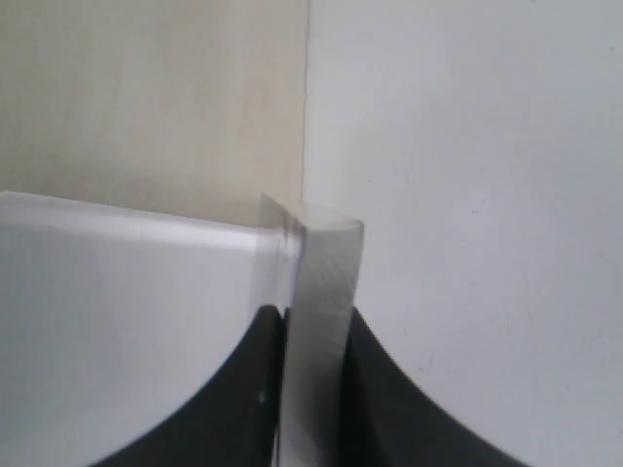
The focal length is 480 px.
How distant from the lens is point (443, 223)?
0.415 m

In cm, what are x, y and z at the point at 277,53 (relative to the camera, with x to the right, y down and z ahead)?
(-3.4, -17.3, 51.7)

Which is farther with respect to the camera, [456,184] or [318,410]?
[456,184]

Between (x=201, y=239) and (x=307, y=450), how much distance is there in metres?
0.302

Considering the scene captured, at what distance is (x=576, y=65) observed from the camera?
0.385 meters

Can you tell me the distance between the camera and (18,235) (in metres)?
0.265

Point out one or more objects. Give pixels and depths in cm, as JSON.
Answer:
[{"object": "blue book", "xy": [316, 282], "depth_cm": 9.0}]

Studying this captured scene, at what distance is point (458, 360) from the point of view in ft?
1.244

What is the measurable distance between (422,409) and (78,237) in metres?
0.271

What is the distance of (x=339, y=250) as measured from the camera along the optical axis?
9.0 cm

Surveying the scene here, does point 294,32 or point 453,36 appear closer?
point 453,36

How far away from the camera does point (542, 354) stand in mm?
348

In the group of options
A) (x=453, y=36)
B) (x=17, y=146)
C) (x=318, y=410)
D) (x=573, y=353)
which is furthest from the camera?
(x=453, y=36)

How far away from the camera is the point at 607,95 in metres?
0.366

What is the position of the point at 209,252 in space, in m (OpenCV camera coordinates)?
(-0.081, 0.031, 0.389)

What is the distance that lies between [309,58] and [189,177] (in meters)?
0.248

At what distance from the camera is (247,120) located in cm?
45.5

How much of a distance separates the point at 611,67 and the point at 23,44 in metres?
0.407
